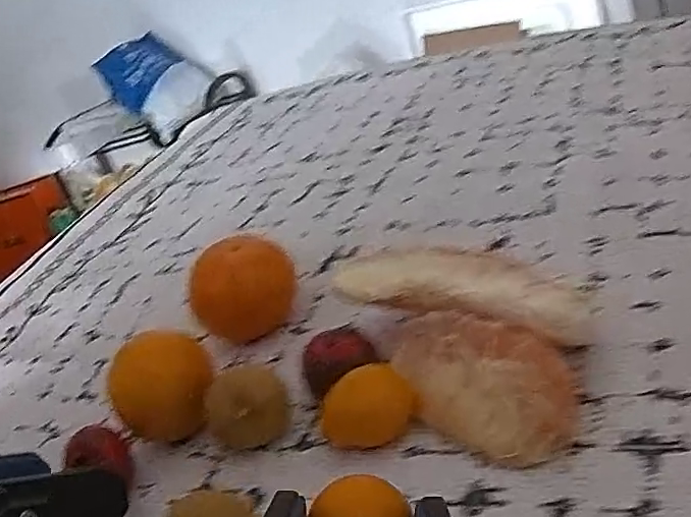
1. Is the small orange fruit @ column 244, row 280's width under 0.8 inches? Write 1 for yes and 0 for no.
0
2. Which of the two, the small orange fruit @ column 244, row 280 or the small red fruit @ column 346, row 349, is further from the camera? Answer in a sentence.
The small orange fruit is more distant.
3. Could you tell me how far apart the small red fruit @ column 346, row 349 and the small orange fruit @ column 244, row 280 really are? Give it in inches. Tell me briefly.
roughly 2.4 inches
